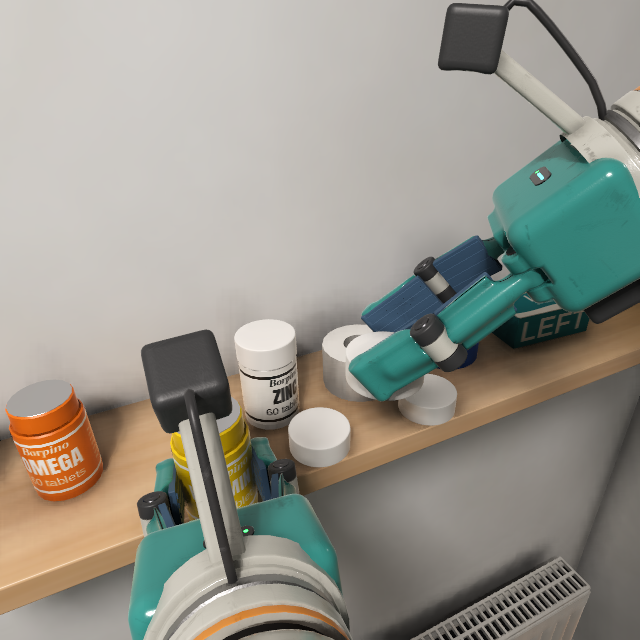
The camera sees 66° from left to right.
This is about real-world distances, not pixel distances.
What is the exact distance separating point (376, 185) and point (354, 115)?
0.063m

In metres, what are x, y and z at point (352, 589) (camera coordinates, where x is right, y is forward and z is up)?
(0.046, 0.704, -0.384)

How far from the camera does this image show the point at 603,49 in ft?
1.553

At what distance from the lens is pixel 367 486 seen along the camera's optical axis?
61.4cm

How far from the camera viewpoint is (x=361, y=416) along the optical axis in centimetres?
39.7

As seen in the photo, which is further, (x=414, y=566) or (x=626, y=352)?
(x=414, y=566)

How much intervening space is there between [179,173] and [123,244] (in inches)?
2.60

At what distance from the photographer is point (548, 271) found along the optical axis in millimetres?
206

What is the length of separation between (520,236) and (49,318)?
324 mm

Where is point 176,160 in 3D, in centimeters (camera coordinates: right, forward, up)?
(-10.2, 35.2, 11.4)

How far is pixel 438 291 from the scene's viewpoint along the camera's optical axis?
28.9 centimetres

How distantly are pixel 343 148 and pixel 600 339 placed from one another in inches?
12.36

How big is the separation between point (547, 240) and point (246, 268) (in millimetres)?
262

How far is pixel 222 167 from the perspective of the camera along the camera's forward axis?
0.368 m

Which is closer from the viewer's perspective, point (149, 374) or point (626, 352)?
point (149, 374)

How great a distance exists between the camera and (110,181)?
1.114 ft

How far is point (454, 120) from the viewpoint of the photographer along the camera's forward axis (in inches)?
17.19

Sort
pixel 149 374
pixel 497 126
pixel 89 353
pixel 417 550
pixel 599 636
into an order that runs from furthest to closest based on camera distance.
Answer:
pixel 599 636 > pixel 417 550 > pixel 497 126 > pixel 89 353 > pixel 149 374

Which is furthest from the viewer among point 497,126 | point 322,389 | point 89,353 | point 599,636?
point 599,636

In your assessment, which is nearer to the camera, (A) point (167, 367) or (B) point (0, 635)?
(A) point (167, 367)

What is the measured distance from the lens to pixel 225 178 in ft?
1.222

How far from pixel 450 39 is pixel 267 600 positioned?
0.211 metres

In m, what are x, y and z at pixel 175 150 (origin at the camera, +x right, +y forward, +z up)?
(-0.102, 0.349, 0.120)
